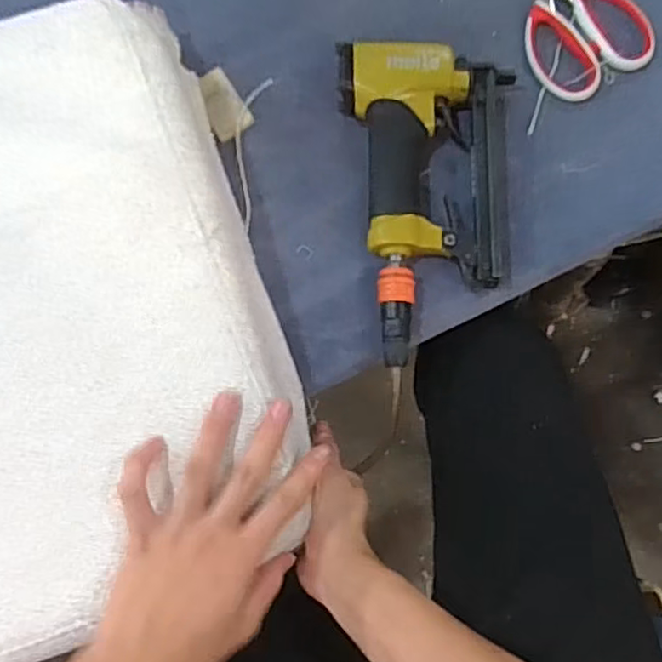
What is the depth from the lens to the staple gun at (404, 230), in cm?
51.7
